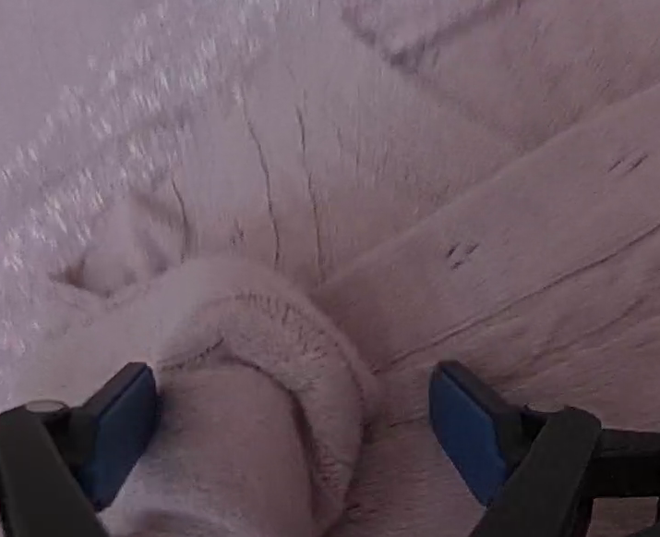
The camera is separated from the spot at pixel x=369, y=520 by 15.3 centimeters.
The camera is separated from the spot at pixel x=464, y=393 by 11.4 centimeters.
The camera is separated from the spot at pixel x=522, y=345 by 15.7 centimeters.
